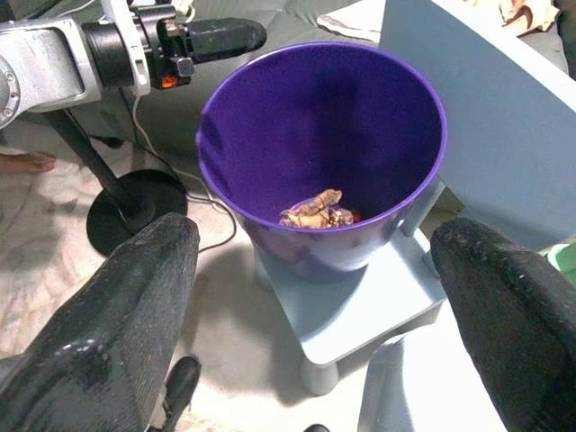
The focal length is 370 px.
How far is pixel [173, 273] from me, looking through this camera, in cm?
8.2 cm
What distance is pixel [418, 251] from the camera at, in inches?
25.2 in
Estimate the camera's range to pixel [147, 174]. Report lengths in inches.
41.9 in
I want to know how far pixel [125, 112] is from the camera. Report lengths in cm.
84.2 cm
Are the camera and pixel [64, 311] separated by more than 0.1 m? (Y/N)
N
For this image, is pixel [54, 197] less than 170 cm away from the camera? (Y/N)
Y
